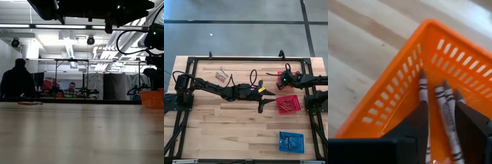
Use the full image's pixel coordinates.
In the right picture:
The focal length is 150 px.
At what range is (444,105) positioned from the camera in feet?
0.48

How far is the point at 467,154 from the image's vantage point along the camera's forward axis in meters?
0.08

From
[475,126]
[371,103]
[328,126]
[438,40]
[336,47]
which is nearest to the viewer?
[475,126]

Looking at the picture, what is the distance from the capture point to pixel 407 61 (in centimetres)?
11.7

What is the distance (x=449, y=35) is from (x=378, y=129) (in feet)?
0.33

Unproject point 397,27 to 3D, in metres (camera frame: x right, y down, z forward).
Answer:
(-0.014, -0.065, 0.180)

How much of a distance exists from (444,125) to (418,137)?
0.299ft

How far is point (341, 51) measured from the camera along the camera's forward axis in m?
0.17

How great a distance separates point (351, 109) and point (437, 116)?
0.285 feet

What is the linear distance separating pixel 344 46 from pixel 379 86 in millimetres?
98

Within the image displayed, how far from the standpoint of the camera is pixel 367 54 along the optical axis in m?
0.17

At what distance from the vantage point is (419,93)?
0.501ft

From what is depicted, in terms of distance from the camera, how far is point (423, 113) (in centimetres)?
8.1

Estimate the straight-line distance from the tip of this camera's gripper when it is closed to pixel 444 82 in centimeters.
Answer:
5.4

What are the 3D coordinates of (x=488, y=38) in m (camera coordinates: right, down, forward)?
(0.101, -0.056, 0.177)

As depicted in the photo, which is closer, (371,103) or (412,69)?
(371,103)

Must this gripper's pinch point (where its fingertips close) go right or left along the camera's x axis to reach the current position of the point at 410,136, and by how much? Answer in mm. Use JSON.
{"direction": "left", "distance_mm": 25}

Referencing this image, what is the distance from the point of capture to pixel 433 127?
0.482 feet

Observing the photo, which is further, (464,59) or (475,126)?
(464,59)

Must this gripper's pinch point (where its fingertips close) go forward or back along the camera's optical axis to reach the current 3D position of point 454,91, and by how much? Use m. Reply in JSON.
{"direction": "forward", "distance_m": 0.048}

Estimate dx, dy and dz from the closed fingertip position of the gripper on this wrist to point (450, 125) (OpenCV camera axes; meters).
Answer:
(0.015, 0.024, 0.035)

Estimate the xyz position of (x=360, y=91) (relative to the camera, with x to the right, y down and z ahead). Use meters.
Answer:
(-0.050, 0.010, 0.159)

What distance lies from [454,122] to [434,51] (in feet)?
0.24

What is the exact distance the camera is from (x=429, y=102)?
15.4cm

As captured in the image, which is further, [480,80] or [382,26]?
[382,26]

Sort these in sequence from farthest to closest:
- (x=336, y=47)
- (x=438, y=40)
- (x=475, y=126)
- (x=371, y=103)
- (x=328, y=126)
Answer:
(x=336, y=47) > (x=328, y=126) > (x=438, y=40) > (x=371, y=103) > (x=475, y=126)

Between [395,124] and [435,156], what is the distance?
50mm
